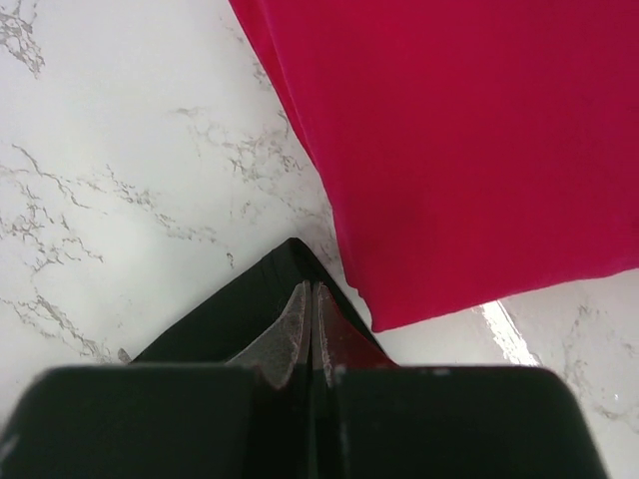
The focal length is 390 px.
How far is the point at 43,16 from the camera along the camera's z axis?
0.777 ft

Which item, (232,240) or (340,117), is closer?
(340,117)

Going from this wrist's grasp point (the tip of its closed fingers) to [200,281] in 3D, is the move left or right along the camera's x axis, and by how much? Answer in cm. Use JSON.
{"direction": "left", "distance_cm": 6.4}

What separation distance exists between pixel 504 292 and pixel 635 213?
5.5 cm

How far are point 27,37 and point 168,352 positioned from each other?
0.701 feet

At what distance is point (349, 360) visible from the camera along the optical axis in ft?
0.261

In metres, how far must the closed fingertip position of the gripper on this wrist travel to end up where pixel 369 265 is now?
0.030

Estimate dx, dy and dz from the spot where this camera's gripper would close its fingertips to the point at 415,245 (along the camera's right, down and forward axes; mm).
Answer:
(42, -18, 11)

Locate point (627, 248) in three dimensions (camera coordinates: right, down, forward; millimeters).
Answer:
(118, 3, 147)

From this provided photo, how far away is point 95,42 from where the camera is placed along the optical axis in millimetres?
229

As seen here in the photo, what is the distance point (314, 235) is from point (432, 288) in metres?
0.068

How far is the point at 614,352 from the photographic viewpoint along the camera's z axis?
0.175 meters

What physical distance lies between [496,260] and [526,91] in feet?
0.220

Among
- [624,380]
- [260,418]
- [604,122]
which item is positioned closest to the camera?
[260,418]

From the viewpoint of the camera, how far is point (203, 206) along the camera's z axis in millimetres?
218

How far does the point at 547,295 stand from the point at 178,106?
0.215 meters

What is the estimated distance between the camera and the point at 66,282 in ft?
0.793

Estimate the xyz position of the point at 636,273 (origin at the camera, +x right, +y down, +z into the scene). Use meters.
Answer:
(0.141, 0.015, 0.171)

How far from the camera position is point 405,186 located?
0.514 ft

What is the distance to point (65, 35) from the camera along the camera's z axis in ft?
0.768

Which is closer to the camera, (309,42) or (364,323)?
(309,42)

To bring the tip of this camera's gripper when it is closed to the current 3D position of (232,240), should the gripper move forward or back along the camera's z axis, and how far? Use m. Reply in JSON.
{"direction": "forward", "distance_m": 0.066}

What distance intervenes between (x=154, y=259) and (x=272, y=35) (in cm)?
13.8

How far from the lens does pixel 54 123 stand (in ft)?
0.783

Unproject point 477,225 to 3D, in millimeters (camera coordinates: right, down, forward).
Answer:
(64, -6, 155)

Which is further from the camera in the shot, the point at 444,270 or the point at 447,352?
the point at 447,352

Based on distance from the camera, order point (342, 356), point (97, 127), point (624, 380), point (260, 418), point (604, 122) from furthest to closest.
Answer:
point (97, 127) > point (624, 380) > point (604, 122) > point (342, 356) > point (260, 418)
